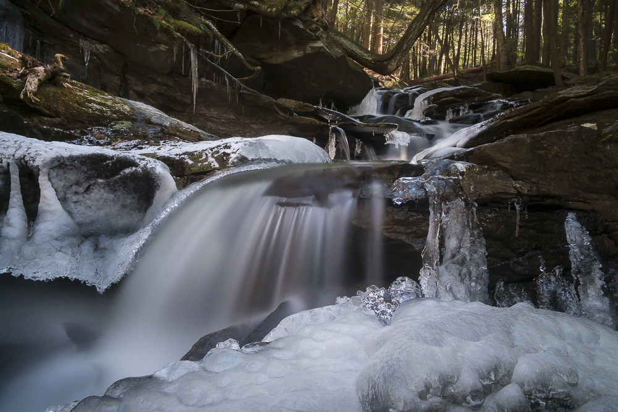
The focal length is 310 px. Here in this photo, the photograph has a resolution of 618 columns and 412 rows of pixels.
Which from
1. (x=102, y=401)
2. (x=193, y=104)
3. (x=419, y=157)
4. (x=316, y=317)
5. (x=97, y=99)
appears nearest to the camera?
(x=102, y=401)

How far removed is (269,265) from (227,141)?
8.04 feet

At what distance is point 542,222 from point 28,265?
4896 mm

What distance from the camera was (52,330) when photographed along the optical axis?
257 cm

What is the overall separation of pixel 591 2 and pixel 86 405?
18.6 metres

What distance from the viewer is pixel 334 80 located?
9164 millimetres

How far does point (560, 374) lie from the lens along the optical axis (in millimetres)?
1540

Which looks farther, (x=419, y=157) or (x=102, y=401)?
(x=419, y=157)

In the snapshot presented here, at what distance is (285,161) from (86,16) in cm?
459

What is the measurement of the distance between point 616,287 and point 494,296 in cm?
113

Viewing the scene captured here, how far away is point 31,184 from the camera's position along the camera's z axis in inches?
115

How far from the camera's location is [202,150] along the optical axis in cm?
455

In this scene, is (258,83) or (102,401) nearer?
(102,401)

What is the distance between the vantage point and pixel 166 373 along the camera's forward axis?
5.65 feet

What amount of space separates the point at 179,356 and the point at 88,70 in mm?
6336

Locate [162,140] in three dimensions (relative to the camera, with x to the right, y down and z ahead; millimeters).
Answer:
(-2228, -995, 4746)

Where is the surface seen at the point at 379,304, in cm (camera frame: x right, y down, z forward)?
(68, 95, 302)

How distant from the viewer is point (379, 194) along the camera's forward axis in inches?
135

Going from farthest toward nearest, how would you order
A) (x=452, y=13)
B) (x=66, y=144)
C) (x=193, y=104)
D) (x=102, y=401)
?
(x=452, y=13) → (x=193, y=104) → (x=66, y=144) → (x=102, y=401)

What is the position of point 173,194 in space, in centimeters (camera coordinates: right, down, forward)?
(-162, -13, 374)

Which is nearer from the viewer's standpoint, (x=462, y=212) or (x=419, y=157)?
(x=462, y=212)

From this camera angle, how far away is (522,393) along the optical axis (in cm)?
144

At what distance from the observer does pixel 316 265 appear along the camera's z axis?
10.9 feet
